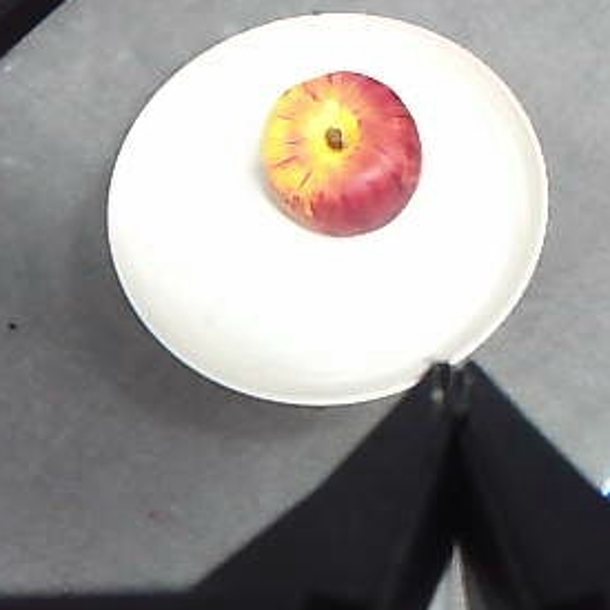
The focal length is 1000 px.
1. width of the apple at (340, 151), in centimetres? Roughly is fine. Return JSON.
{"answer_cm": 7}
